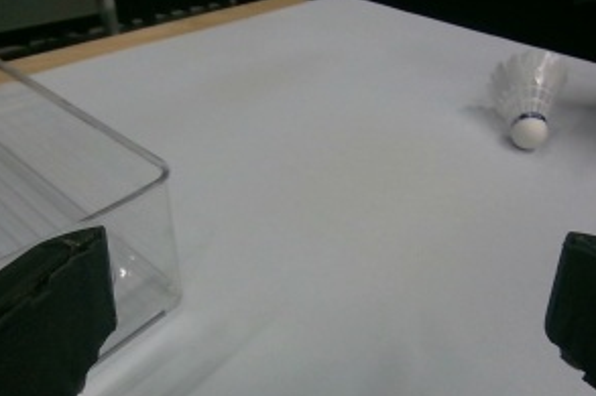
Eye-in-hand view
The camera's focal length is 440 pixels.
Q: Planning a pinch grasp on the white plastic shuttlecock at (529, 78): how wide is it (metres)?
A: 0.053 metres.
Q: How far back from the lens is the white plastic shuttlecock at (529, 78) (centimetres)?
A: 36.3 centimetres.
